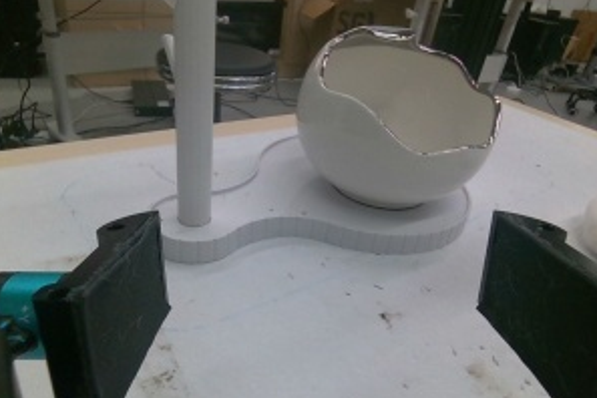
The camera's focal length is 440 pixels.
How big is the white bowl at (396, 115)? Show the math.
True size ≈ 12.3 cm
Edges: (309, 70), (474, 172)
Size in the image = √((474 − 309)² + (172 − 70)²) = 194 px
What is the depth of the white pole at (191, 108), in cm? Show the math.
True size ≈ 1.9 cm
Edges: (174, 108), (211, 109)
Size in the image = √((211 − 174)² + (109 − 108)²) = 37 px
Distance = focal length × true size / size in the image = 440 × 1.9 / 37 = 22.6 cm
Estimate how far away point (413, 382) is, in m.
0.20
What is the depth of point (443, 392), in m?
0.20
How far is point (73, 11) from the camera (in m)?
2.05
